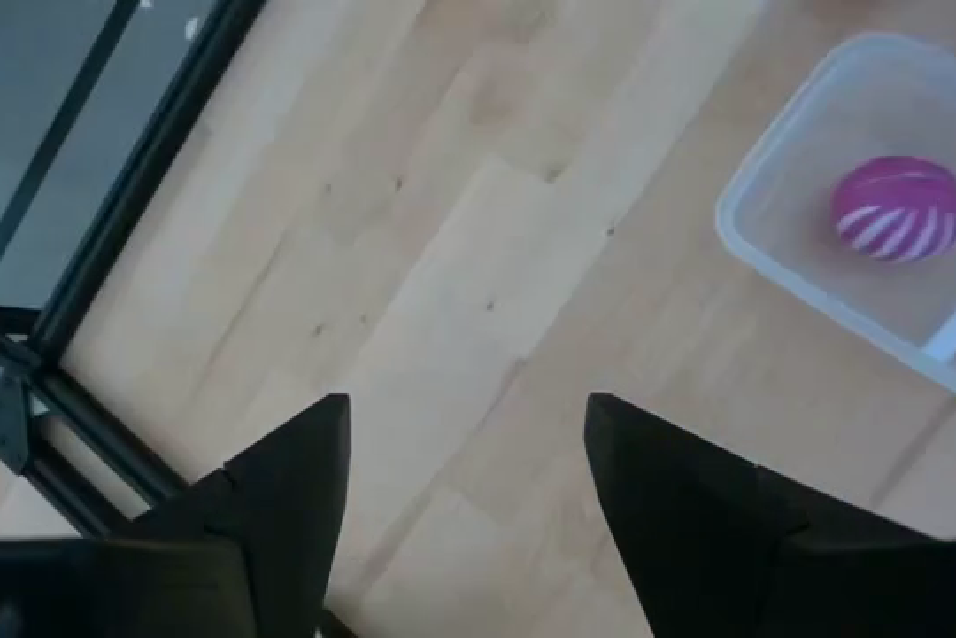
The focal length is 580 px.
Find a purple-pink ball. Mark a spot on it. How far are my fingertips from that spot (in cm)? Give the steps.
Where the fingertips would meet: at (473, 424), depth ~ 11.0 cm
Purple-pink ball: at (902, 201), depth ~ 25.8 cm
Forward = object depth - fingertip depth = 25.8 - 11.0 = 14.8 cm
Right of the fingertips ~ 20.9 cm
Down from the fingertips ~ -7.5 cm
Distance = sqrt(forward**2 + right**2 + down**2) = sqrt(14.8**2 + 20.9**2 + (-7.5)**2) = 26.7 cm
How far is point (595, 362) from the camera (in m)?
0.338
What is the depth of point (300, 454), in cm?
7.8
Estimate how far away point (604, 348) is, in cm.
33.7
